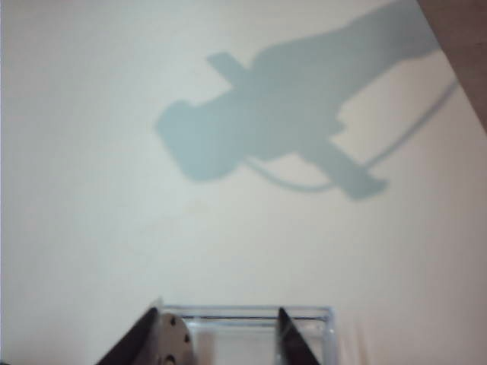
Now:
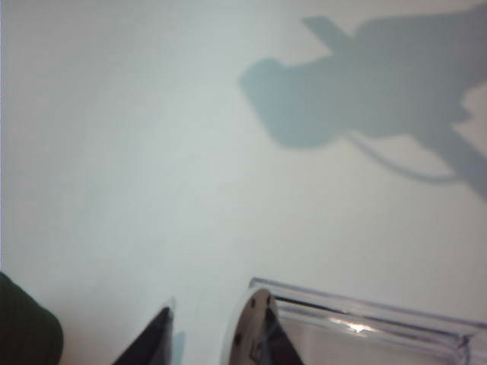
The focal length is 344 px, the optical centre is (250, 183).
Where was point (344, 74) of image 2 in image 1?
[243, 106]
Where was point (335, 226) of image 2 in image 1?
[237, 245]
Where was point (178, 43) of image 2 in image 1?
[98, 98]
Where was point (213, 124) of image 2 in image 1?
[134, 171]
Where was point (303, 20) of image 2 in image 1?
[207, 58]
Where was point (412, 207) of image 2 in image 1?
[297, 216]
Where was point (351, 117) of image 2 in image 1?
[250, 145]
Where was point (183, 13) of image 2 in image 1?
[101, 66]
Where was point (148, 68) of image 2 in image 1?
[73, 127]
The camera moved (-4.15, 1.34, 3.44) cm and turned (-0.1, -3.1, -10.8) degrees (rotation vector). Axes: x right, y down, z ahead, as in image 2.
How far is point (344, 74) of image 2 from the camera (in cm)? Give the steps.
Match in image 1: (243, 106)
Lens distortion: small
Without the rotation = (243, 106) rotated by (0.1, 3.1, 10.8) degrees = (276, 107)
Shift in x = 276 − 344 = -68 px
Pixels from centre = 276 − 250 = 26 px
Depth = (focal length × move right − pixels from centre × move ahead) ÷ shift = (344 × (-4.15) − 26 × 3.44) ÷ (-68) = (-1427.6 − 89.44) ÷ (-68) = -1517.04 ÷ (-68) = 22.3 cm
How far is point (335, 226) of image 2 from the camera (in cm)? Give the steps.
Match in image 1: (237, 245)
Lens distortion: small
Without the rotation = (237, 245) rotated by (0.1, 3.1, 10.8) degrees = (244, 243)
Shift in x = 244 − 335 = -91 px
Pixels from centre = 244 − 250 = -6 px
Depth = (focal length × move right − pixels from centre × move ahead) ÷ shift = (344 × (-4.15) − (-6) × 3.44) ÷ (-91) = (-1427.6 − (-20.64)) ÷ (-91) = -1406.96 ÷ (-91) = 15.5 cm
